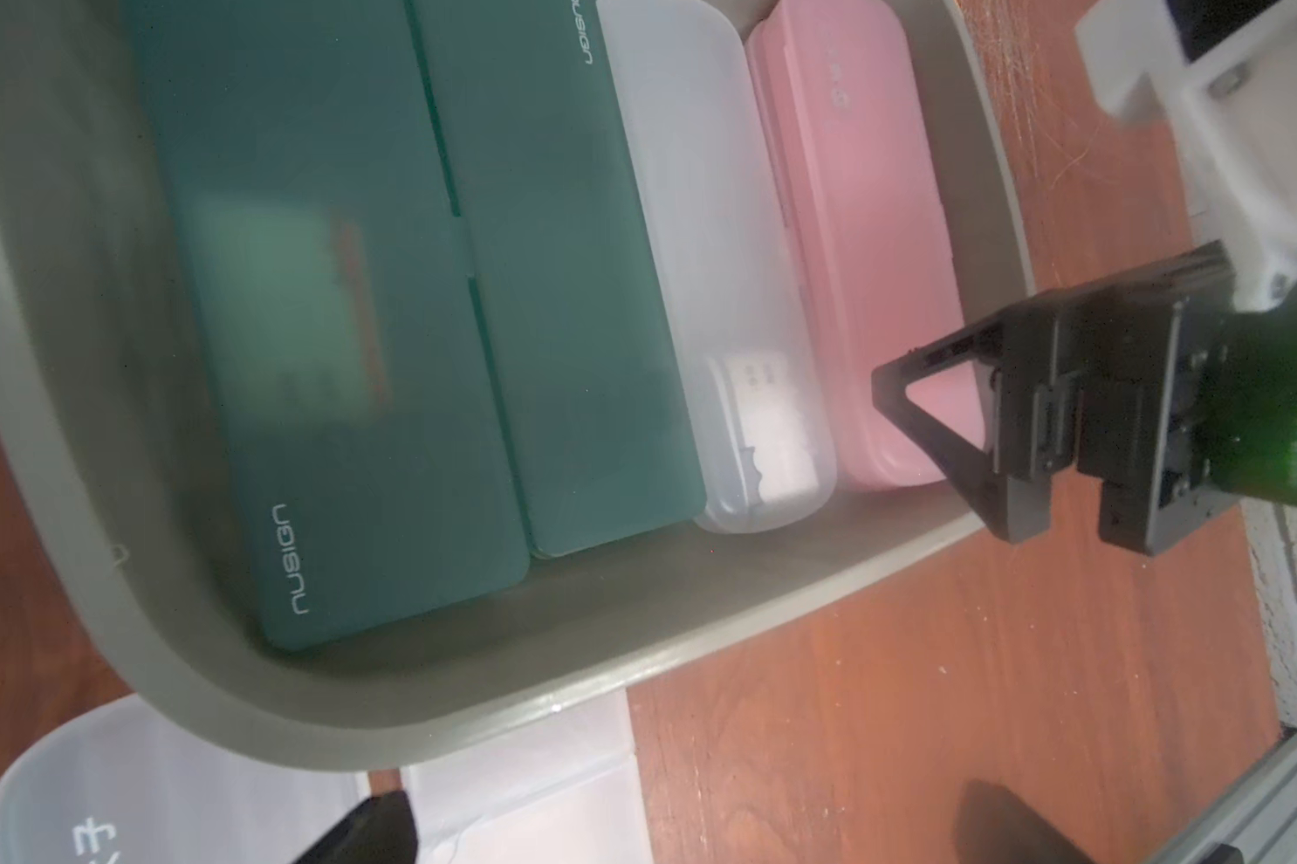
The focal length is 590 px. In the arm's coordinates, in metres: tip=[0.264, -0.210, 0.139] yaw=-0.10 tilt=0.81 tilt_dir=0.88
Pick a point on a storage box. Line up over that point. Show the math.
Storage box: pixel (499, 709)
Spot straight below the gripper: (565, 726)
Offset right in the image: about -0.017 m
Offset up in the image: about 0.005 m
Image right, in the arm's axes = (cos(yaw), sin(yaw)) = (cos(-0.10), sin(-0.10)) = (0.995, -0.100)
Image up, in the arm's axes = (-sin(yaw), cos(yaw)) = (0.100, 0.995)
Move = offset right * image right + offset up * image up = -0.017 * (0.995, -0.100) + 0.005 * (0.100, 0.995) = (-0.016, 0.007) m
Target = tip + move = (0.264, -0.210) + (-0.016, 0.007) = (0.248, -0.203) m
Length of the move = sqrt((-0.016)^2 + 0.007^2) = 0.017 m
Lined up already (within 0.02 m)? 0.017 < 0.02, so yes
